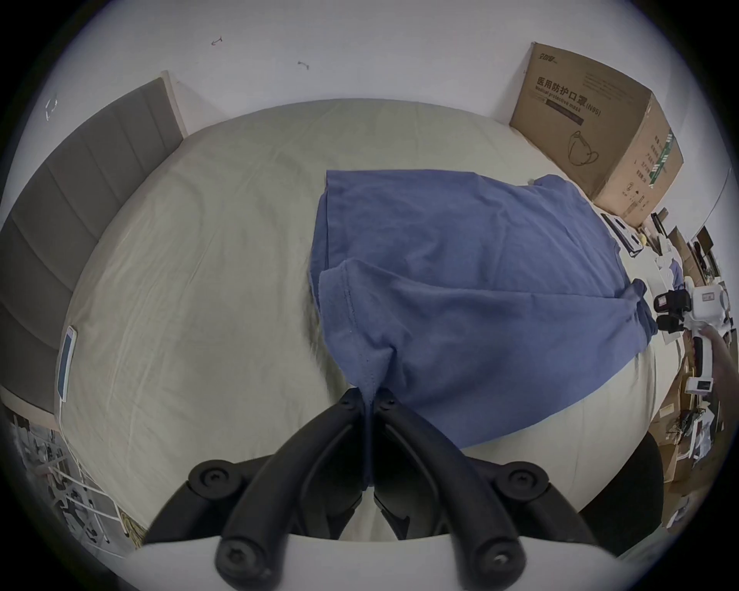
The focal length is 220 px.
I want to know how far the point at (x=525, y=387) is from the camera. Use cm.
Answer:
About 15.7 cm.
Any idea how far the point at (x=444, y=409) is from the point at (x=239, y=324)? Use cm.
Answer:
That's roughly 19.6 cm.
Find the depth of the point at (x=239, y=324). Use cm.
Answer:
Roughly 18.3 cm from the viewpoint.
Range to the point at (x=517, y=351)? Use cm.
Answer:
Roughly 17.3 cm from the viewpoint.
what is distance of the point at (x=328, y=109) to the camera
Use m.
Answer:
It's about 0.522 m away.
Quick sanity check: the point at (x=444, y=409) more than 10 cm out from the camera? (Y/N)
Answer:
Y
